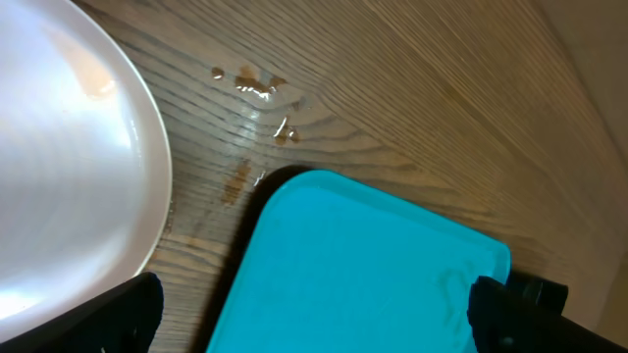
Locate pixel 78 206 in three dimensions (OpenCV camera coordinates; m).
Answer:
(-0.128, 0.016, 0.170)

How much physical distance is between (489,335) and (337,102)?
199 mm

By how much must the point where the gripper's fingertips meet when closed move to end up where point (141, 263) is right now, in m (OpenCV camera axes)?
(-0.094, 0.013, 0.078)

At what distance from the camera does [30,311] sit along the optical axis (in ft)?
0.545

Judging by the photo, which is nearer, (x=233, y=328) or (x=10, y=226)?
(x=10, y=226)

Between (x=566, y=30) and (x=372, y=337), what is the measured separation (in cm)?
44.7

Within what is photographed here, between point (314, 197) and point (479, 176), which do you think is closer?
point (314, 197)

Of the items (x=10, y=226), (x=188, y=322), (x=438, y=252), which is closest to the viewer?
(x=10, y=226)

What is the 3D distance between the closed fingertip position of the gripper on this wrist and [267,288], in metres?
0.167

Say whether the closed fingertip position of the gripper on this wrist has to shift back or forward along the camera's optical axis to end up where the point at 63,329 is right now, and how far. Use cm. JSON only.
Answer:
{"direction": "back", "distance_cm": 3.5}

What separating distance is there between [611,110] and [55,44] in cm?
73.0

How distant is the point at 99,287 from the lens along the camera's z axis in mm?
175

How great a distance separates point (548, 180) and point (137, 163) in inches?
22.38

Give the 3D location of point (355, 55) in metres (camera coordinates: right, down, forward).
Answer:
(0.032, -0.098, 0.254)

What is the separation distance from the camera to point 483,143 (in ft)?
1.242

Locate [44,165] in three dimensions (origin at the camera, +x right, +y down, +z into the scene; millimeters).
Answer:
(-138, -6, 160)

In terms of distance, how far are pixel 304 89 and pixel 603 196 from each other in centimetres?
76.4

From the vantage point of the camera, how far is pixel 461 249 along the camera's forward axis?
396 mm

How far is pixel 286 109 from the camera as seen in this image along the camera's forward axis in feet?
0.758

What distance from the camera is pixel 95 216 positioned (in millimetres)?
175

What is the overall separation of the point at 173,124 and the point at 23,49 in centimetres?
7.3

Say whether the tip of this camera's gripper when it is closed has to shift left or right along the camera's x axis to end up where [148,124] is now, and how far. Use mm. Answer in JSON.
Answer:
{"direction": "left", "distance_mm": 87}

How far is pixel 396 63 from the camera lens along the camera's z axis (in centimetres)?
27.9

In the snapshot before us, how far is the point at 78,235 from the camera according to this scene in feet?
0.565

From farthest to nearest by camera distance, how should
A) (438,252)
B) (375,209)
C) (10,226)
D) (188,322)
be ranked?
(438,252), (375,209), (188,322), (10,226)

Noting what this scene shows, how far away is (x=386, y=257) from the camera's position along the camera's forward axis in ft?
1.054

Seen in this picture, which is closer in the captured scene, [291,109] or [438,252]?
[291,109]
